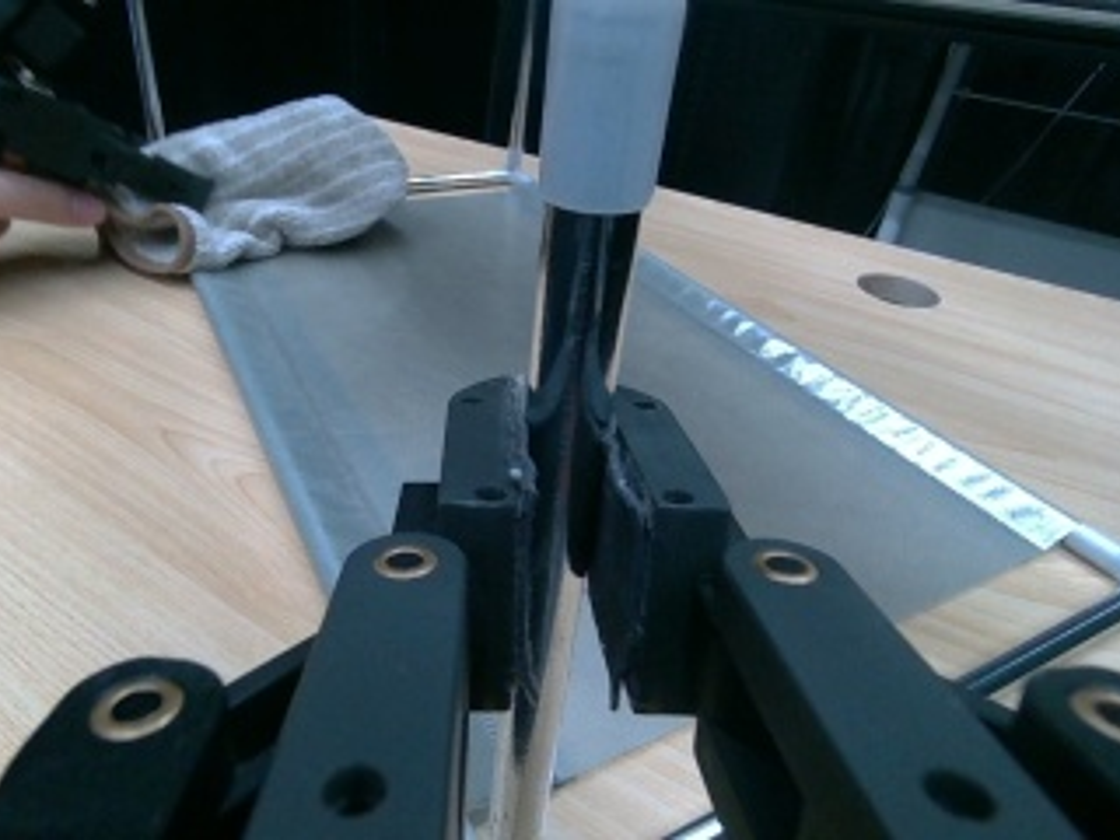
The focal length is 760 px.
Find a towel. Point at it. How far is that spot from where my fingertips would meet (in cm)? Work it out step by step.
Where the fingertips would meet: pixel (548, 464), depth ≈ 11.2 cm
Towel: pixel (302, 162), depth ≈ 45.7 cm
Ahead = object depth - fingertip depth = 45.7 - 11.2 = 34.5 cm
Right of the fingertips ≈ -12.1 cm
Down from the fingertips ≈ -16.1 cm
Total distance = √(ahead² + right² + down²) = √(34.5² + (-12.1)² + (-16.1)²) = 39.9 cm
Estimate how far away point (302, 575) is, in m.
0.252
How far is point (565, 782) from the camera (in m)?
0.198
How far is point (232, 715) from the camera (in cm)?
6.4
